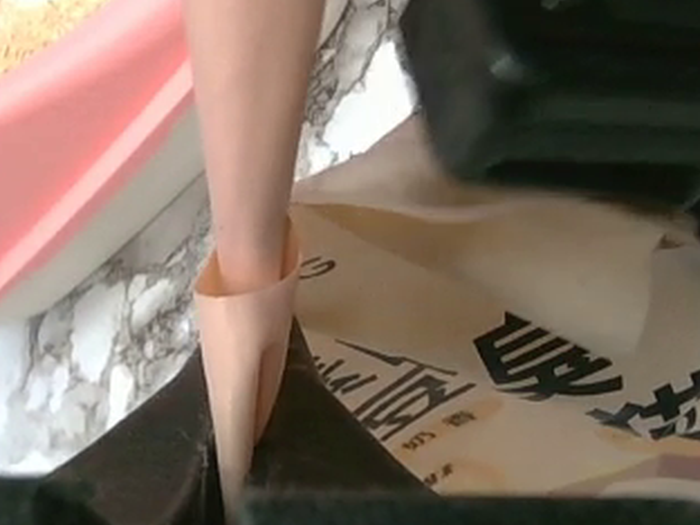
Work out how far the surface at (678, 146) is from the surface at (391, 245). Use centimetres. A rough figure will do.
About 7 cm apart.

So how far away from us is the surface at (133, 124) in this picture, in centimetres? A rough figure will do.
Around 37 cm.

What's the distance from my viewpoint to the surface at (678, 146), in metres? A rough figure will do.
The depth is 0.09 m.

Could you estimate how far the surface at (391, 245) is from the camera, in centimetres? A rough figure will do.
The depth is 15 cm.

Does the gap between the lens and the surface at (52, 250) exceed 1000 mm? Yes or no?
No

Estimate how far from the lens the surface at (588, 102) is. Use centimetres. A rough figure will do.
Somewhere near 8 cm.

